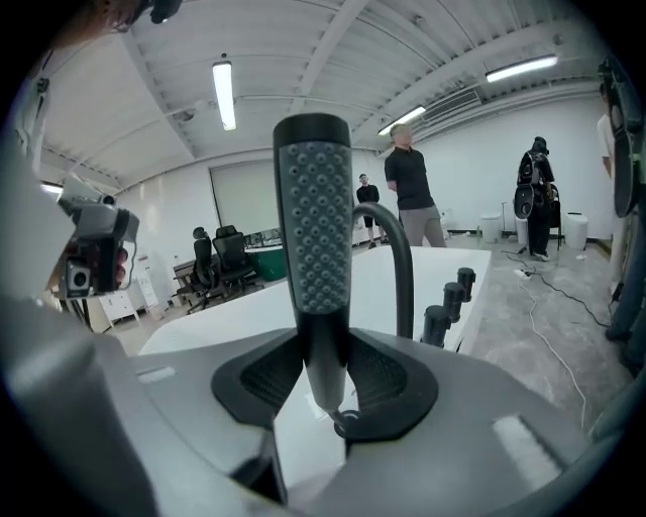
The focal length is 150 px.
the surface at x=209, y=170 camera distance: 94.5 inches
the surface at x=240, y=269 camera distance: 84.1 inches
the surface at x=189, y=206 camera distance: 91.5 inches
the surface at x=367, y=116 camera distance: 95.2 inches
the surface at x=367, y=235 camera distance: 160.4 inches
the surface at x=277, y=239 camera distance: 131.3 inches
